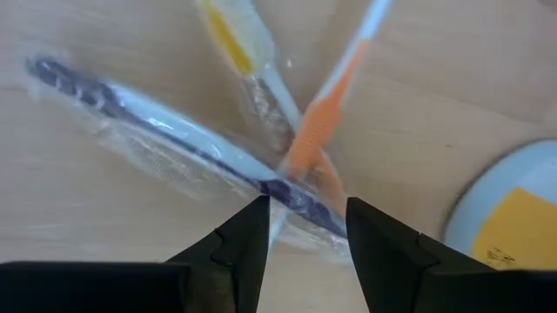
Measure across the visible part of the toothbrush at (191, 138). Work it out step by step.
True size ~ 1.2 cm
Edge pixels: (185, 152), (198, 125)
Size in pixels = sqrt((198 - 185)**2 + (152 - 125)**2) = 30 px
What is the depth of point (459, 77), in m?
0.123
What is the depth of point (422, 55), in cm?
11.4
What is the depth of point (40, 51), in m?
0.085
